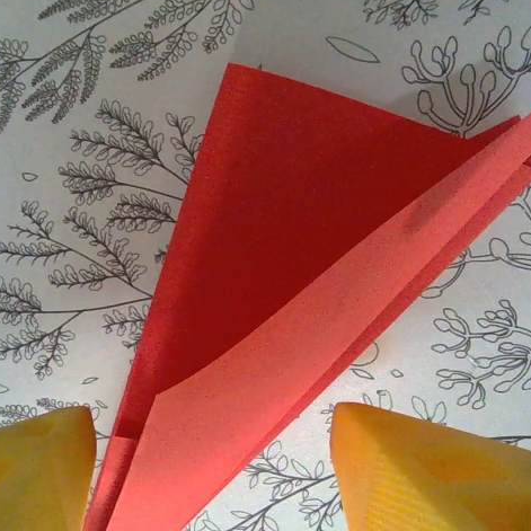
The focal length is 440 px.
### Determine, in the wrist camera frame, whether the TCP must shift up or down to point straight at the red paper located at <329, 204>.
Up

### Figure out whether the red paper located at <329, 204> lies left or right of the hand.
Right

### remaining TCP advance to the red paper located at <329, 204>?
36 mm

